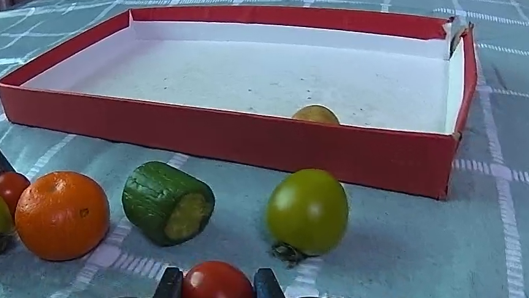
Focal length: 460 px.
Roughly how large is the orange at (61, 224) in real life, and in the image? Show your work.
Physical size ≈ 4.1 cm
Endpoints: (61, 171), (61, 260)
Apparent size = 260 - 171 = 89 px
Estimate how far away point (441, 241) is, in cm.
18.2
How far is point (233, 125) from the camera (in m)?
0.232
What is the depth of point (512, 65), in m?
0.327
